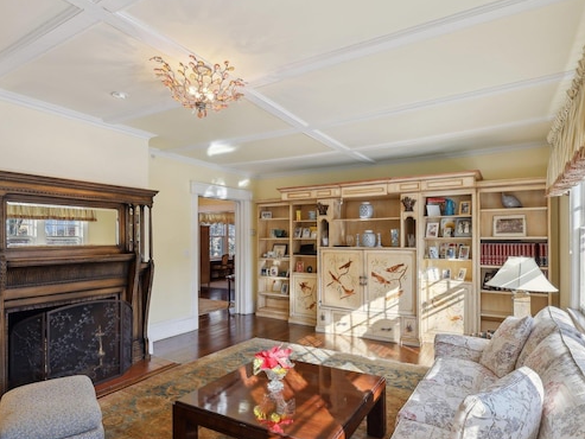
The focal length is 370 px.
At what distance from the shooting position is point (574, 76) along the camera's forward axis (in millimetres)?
2725

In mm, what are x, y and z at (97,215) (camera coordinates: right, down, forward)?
(-1974, -39, 3739)

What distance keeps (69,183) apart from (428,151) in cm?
431

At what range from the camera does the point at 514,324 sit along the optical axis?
2.69m

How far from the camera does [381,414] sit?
8.36 ft

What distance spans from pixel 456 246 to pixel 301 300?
2474 millimetres

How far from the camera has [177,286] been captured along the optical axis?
5242 mm

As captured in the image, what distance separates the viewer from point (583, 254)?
3.74 m

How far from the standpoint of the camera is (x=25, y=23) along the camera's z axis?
6.87 feet

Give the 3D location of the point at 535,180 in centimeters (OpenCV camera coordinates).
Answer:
(284, -45, 446)

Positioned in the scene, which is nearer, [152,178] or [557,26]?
[557,26]

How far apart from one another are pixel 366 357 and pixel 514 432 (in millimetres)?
3104

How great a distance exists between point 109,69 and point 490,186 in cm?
431

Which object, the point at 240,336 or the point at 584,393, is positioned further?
the point at 240,336

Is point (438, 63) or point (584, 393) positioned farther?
point (438, 63)

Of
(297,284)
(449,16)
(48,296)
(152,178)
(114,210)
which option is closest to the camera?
(449,16)

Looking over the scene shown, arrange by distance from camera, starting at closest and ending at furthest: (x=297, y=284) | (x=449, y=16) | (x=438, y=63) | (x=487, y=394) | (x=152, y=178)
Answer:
(x=487, y=394)
(x=449, y=16)
(x=438, y=63)
(x=152, y=178)
(x=297, y=284)

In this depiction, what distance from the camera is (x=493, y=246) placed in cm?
476

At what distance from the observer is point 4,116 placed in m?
3.10

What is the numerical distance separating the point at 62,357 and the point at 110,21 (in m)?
2.81

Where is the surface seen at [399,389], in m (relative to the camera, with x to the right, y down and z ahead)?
(0.96, 1.54, 3.35)

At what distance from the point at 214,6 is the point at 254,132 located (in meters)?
2.22

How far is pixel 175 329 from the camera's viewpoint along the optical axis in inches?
203
